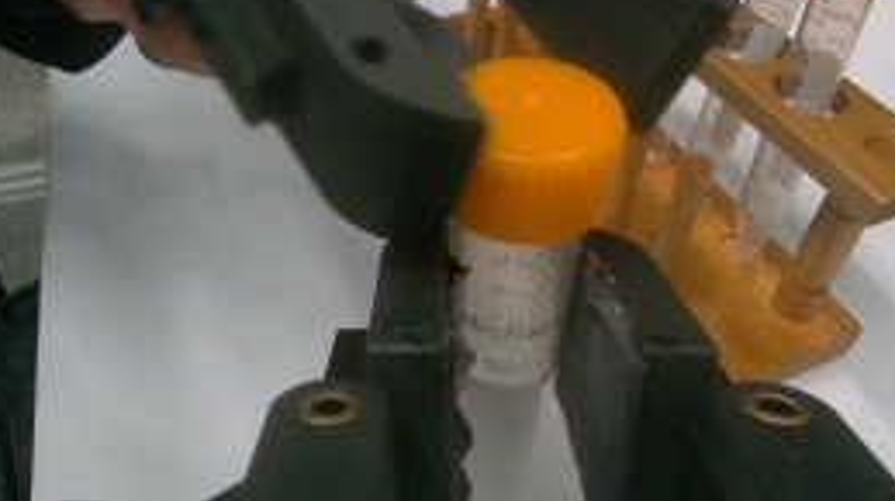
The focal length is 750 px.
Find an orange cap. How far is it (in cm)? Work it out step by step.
Position in the image: (533, 191)
Endpoints: (532, 244), (550, 59)
Apparent size = √((550 − 532)² + (244 − 59)²) = 186 px
Real size ≈ 1.7 cm
Depth = focal length × real size / apparent size = 750 × 1.7 / 186 = 6.9 cm
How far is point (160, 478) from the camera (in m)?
0.231
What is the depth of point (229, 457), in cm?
23.6
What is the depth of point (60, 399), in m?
0.250
